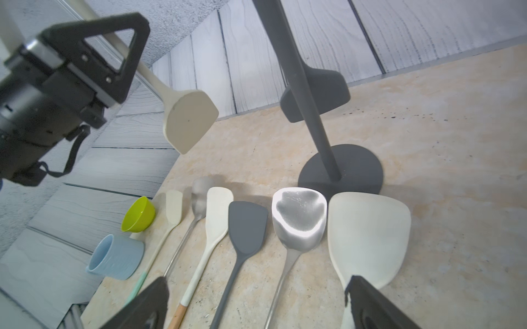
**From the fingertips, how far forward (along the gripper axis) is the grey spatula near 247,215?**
20.7 cm

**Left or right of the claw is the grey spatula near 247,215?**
left

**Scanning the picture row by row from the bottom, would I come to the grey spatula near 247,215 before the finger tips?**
no

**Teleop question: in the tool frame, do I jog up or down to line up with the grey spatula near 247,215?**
down

